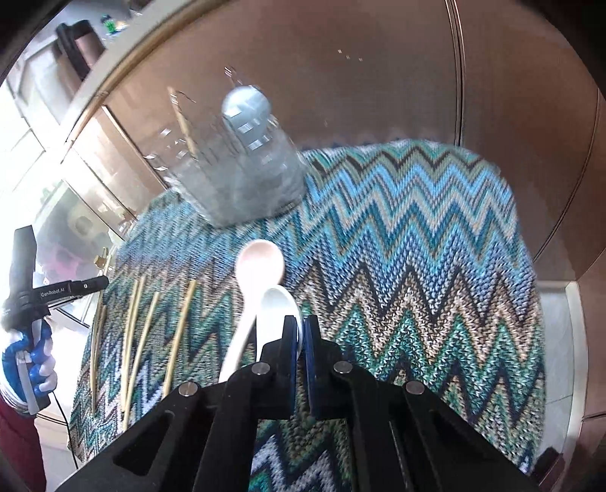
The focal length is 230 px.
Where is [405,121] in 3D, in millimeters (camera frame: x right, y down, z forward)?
(139, -187, 242)

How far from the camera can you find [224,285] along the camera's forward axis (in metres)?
0.23

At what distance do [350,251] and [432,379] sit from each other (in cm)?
12.7

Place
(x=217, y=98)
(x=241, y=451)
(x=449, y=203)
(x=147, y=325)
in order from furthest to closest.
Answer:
(x=217, y=98) → (x=147, y=325) → (x=449, y=203) → (x=241, y=451)

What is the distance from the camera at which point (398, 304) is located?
0.17 metres

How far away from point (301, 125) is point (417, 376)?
0.32m

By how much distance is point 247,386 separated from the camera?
2.74 inches

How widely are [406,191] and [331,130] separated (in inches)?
5.88

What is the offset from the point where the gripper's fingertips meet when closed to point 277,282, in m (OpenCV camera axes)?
(-0.020, -0.020, 0.068)

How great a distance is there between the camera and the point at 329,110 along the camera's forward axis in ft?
0.85

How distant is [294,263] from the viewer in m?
0.22

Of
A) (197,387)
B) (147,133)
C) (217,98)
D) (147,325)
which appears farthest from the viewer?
(147,133)

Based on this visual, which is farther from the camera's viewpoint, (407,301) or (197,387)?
(407,301)

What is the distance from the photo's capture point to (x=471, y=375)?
0.12 meters

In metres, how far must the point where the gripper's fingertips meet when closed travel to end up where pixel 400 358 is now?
0.08

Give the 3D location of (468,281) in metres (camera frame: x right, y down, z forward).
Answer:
(0.134, 0.014, 0.149)

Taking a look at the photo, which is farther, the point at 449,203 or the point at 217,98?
the point at 217,98

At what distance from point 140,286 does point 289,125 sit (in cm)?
31.6

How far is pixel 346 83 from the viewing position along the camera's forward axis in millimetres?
218

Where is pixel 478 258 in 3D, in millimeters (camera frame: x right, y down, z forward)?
(149, -4, 153)

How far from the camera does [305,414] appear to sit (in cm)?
14.3

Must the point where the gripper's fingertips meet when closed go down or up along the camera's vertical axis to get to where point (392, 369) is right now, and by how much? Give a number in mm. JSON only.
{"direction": "down", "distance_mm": 38}

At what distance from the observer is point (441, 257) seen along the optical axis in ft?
0.55

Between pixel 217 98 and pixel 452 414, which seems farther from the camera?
pixel 217 98

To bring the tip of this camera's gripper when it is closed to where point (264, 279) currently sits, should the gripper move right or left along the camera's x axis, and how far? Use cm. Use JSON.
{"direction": "left", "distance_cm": 3.2}

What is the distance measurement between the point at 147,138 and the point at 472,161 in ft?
1.74

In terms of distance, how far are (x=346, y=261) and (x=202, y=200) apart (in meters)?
0.17
